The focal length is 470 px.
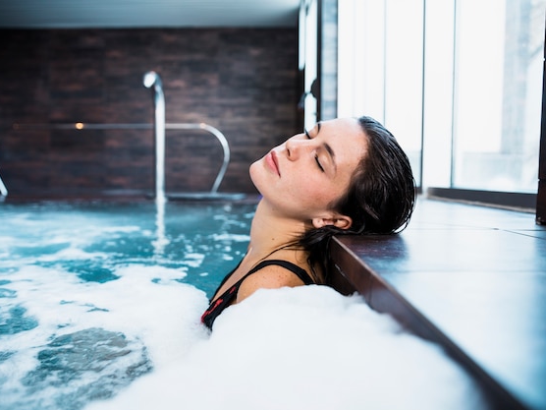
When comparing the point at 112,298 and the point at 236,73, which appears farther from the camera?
the point at 236,73

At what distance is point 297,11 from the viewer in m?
7.41

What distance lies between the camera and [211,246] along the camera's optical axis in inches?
114

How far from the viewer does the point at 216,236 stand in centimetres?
323

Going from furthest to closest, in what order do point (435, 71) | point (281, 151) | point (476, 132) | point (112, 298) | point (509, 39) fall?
point (435, 71) > point (476, 132) > point (509, 39) > point (112, 298) > point (281, 151)

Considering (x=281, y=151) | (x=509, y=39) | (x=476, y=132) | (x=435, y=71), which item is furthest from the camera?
(x=435, y=71)

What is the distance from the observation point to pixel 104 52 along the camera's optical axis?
8126mm

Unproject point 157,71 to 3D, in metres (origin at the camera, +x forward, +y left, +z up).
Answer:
(8.10, 1.99, 2.30)

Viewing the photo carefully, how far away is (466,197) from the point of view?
3045 mm

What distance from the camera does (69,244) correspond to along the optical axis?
9.35 ft

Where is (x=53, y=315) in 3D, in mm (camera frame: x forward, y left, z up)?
(1484, 696, -349)

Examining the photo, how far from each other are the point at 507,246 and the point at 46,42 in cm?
887

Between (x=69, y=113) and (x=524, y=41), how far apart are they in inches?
299

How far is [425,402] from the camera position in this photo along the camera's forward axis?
0.60 m

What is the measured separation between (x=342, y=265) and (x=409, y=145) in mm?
3165

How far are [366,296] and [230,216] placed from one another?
3.43m

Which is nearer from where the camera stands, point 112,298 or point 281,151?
point 281,151

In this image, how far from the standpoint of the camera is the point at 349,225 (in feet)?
4.39

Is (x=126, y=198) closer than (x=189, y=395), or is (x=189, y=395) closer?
(x=189, y=395)

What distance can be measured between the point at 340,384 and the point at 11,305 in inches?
52.7

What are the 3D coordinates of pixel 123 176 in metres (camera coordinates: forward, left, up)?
(8.23, 2.63, 0.50)

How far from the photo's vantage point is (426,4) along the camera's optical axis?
3518mm

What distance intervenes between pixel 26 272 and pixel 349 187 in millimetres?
1597
